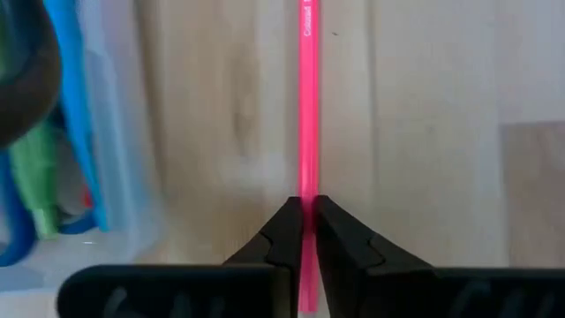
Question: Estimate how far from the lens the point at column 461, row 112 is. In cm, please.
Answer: 8.4 cm

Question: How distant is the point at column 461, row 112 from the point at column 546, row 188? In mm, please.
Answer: 33 mm

